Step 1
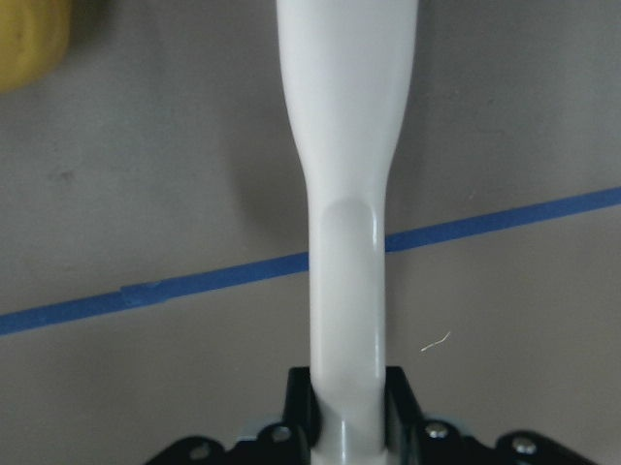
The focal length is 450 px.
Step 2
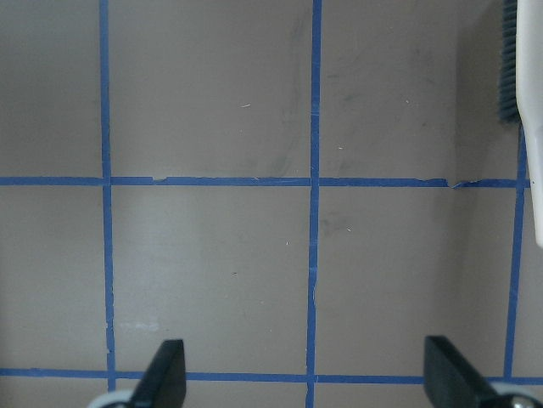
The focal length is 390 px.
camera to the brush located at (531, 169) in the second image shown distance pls The brush located at (531, 169) in the second image shown has a depth from the camera of 391 millimeters.
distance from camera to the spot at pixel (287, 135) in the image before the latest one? Looking through the camera, the spot at pixel (287, 135) in the image before the latest one is about 184 millimeters away.
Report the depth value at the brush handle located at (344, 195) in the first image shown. Measured from the camera, the brush handle located at (344, 195) in the first image shown is 127 millimeters away.
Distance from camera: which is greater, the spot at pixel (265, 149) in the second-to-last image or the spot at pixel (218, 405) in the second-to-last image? Comparing the spot at pixel (218, 405) in the second-to-last image and the spot at pixel (265, 149) in the second-to-last image, the more distant object is the spot at pixel (218, 405) in the second-to-last image.
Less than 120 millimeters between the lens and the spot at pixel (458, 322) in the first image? no
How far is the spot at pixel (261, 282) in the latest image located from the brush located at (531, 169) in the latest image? Taking depth into account, the spot at pixel (261, 282) in the latest image and the brush located at (531, 169) in the latest image are 309 millimeters apart.
